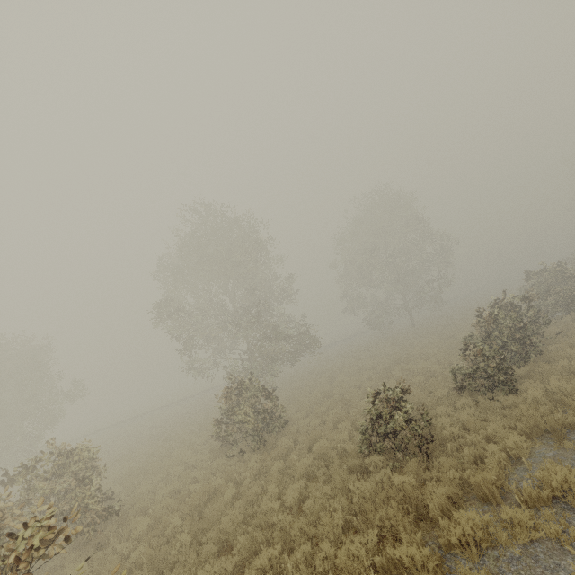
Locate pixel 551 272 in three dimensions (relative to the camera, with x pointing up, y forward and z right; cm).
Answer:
(112, 2166, 1986)

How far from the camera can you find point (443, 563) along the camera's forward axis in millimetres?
5062

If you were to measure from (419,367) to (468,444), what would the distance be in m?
9.13

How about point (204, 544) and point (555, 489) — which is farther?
point (204, 544)

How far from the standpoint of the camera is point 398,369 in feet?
60.4

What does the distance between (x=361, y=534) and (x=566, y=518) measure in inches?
147

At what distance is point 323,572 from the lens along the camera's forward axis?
5.36 meters

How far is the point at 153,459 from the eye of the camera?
1619 cm

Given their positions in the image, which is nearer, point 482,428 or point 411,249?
point 482,428

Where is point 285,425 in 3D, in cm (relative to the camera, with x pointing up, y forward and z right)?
(-698, 1455, -11)

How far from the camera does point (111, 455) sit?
21797 millimetres

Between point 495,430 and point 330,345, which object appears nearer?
point 495,430

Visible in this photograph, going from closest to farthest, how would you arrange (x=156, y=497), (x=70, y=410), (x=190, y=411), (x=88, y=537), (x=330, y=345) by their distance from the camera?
(x=88, y=537)
(x=156, y=497)
(x=190, y=411)
(x=330, y=345)
(x=70, y=410)

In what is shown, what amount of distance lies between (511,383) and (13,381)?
1316 inches

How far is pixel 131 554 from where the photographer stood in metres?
8.23

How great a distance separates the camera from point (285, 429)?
13.5 metres

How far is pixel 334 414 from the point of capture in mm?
13328

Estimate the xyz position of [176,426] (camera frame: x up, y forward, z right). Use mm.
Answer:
(-11535, 23891, -9220)

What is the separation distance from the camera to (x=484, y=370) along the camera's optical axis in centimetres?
1110

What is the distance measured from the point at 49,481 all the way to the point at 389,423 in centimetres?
1222

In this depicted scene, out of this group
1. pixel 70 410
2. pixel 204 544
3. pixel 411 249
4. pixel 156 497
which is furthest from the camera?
pixel 70 410

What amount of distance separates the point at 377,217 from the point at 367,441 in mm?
30560
